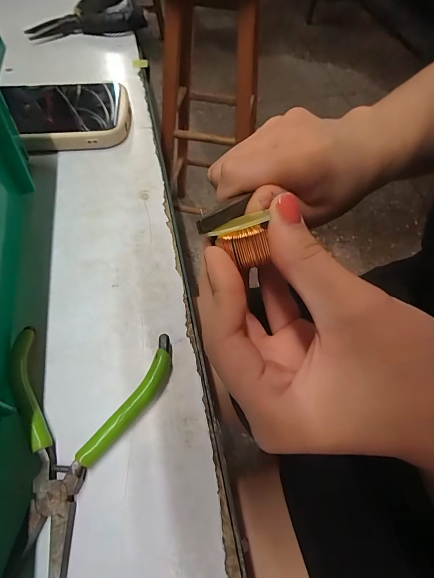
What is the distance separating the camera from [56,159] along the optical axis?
0.247 m

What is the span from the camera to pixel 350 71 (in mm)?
2106

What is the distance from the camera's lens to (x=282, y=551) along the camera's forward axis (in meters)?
0.226

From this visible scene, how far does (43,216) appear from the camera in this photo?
20.8 centimetres

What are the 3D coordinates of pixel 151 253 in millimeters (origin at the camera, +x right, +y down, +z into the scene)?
(-42, -21, 198)

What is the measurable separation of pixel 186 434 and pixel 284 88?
2024mm

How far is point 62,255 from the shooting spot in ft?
0.635

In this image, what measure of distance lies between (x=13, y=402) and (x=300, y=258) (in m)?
0.143

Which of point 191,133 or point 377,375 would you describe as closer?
point 377,375

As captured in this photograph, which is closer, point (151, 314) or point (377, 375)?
point (377, 375)

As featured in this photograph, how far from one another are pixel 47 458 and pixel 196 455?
6.4 cm

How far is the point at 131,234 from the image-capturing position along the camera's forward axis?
205mm

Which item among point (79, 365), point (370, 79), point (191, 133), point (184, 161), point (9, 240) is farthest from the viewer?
point (370, 79)

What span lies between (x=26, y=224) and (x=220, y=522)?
8.01 inches

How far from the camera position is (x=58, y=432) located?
13.2 centimetres

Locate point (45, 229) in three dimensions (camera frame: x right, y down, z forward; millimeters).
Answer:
(-114, -37, 203)

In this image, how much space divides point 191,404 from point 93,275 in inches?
3.94

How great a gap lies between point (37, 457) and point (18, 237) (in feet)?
0.441

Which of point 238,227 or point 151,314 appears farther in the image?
point 151,314

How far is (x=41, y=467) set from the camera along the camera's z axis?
0.388 feet

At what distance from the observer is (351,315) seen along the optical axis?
11.0 cm

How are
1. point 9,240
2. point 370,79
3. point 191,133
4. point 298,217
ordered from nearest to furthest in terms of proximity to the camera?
point 298,217 < point 9,240 < point 191,133 < point 370,79

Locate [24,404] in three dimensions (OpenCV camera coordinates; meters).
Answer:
(-0.091, 0.055, 0.134)
